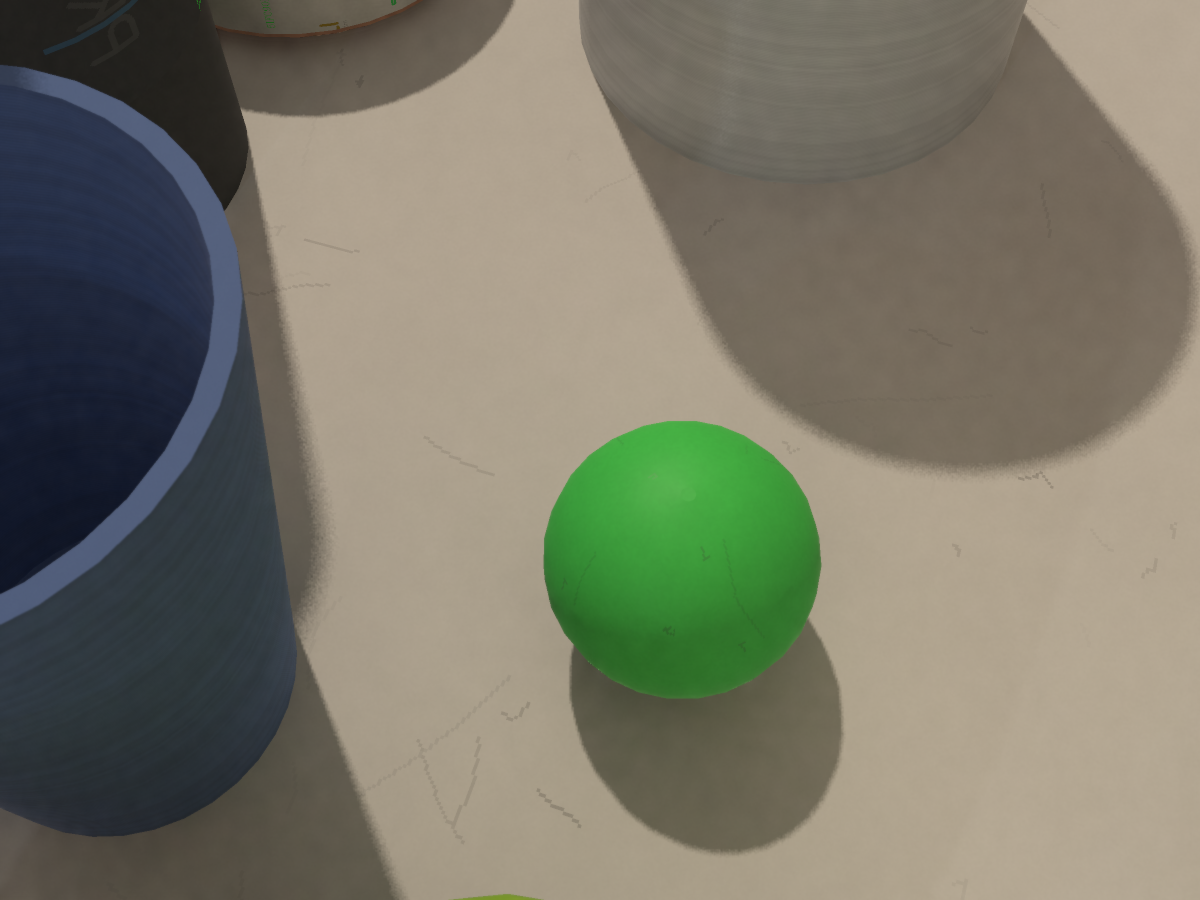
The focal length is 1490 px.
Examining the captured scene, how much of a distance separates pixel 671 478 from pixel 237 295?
0.248 feet

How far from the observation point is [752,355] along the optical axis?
0.903 ft

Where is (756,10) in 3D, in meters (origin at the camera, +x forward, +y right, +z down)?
(0.258, 0.027, -0.076)

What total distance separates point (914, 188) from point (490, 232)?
84 millimetres

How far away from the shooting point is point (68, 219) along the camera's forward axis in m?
0.193

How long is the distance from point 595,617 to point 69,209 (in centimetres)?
9.1

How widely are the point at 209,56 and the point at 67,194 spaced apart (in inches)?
3.53

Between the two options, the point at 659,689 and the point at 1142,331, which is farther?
the point at 1142,331

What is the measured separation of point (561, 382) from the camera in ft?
0.894

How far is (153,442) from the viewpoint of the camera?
23.2 centimetres

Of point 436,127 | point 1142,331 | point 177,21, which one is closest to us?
point 177,21

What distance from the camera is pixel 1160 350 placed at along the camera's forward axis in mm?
276

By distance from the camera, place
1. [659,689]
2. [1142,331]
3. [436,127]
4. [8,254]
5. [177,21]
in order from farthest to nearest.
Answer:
1. [436,127]
2. [1142,331]
3. [177,21]
4. [659,689]
5. [8,254]

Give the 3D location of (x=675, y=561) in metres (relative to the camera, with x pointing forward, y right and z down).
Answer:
(0.210, 0.011, 0.016)

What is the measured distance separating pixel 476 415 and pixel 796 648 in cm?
7.1

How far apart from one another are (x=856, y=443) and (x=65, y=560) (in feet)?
0.511

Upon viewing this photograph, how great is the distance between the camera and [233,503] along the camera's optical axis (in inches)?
6.75

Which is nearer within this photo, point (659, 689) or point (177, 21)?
point (659, 689)

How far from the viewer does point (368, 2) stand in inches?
12.03

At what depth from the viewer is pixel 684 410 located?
269 mm

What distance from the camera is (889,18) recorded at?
0.258 m

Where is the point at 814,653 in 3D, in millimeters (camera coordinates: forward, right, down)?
(247, 35, 34)
